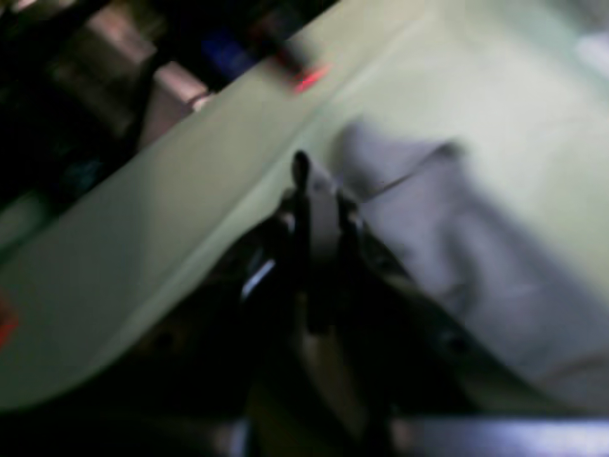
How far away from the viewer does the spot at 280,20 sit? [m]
0.374 m.

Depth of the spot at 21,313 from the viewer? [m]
0.246 m.

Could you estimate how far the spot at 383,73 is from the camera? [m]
0.398 m.

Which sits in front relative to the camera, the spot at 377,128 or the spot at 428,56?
The spot at 377,128.

